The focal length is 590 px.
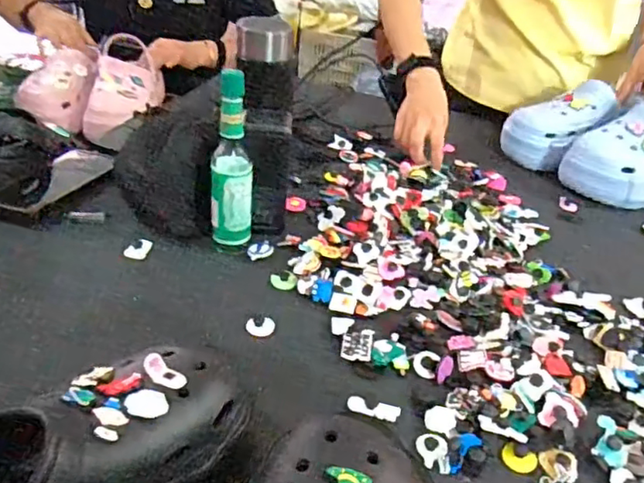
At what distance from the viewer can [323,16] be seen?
8.719ft

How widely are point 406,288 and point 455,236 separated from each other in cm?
10.4

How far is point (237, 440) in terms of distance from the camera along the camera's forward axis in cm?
39.0

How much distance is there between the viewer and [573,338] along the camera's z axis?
21.93 inches

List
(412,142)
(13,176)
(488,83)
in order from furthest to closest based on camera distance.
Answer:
(488,83)
(412,142)
(13,176)

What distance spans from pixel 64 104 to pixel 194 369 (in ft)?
2.567

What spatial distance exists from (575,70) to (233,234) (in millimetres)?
649

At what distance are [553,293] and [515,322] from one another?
0.233 feet

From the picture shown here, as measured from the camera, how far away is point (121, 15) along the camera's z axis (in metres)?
1.288

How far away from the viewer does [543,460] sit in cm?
44.0

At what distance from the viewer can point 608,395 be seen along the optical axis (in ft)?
1.638

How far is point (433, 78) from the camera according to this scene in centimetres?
84.3

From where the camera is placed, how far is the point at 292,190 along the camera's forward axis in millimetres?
748

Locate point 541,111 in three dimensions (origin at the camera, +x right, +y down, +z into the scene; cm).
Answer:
(32.0, -18.9, 85.5)

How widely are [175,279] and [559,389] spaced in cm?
38.8

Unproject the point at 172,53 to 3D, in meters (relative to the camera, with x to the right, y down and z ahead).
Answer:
(-0.283, -0.357, 1.150)

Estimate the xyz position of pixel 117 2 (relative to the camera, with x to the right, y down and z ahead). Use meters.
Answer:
(-0.431, -0.504, 1.282)

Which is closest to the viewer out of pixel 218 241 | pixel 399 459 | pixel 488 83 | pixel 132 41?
pixel 399 459

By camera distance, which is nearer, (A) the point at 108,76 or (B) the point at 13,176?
(B) the point at 13,176

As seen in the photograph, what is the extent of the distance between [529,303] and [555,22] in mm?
544

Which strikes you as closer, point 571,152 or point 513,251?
point 513,251

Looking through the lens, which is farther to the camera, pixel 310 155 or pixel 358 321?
pixel 310 155

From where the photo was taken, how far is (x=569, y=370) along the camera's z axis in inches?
20.12
